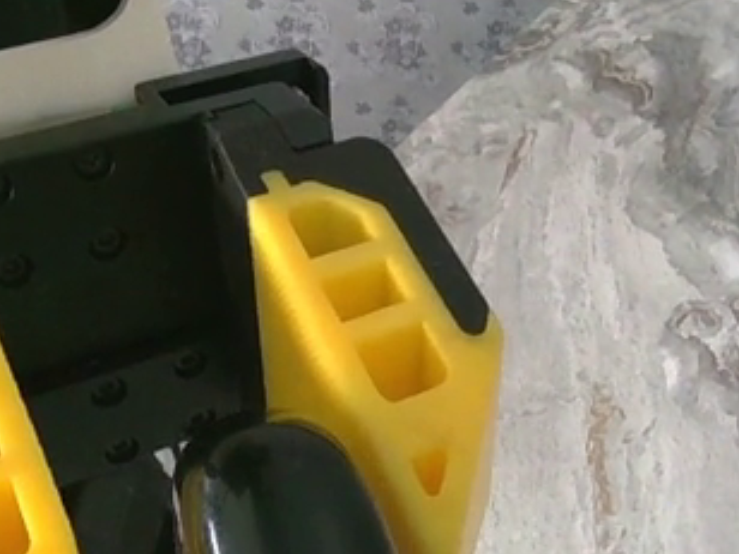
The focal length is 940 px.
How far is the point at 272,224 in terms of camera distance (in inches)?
5.28

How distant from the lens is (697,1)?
23.63 inches

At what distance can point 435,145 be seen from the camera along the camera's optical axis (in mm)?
701

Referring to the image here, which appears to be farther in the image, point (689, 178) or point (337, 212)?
point (689, 178)

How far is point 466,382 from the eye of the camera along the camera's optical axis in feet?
0.407

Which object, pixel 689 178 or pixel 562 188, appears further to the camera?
pixel 562 188

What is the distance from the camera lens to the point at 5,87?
0.482 feet

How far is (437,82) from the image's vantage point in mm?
777

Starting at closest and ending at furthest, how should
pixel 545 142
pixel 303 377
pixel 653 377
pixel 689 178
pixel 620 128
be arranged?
pixel 303 377 → pixel 653 377 → pixel 689 178 → pixel 620 128 → pixel 545 142

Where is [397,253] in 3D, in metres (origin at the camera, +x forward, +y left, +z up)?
(0.134, -0.004, 0.003)

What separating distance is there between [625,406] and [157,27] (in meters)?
0.371

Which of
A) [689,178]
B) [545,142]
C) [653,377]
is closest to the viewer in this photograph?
[653,377]

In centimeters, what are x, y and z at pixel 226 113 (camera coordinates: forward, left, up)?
(15.2, 2.3, 2.7)

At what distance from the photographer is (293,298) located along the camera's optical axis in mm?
128

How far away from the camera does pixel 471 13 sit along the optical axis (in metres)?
0.751

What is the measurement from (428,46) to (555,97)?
0.509 ft

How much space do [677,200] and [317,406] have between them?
0.435 m

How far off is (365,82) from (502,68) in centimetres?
11.9

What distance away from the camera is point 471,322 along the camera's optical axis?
13.0 cm

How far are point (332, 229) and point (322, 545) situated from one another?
0.062 meters

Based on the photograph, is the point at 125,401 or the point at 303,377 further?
the point at 125,401

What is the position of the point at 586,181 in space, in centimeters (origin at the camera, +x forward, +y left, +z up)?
(57.6, -13.0, 5.8)
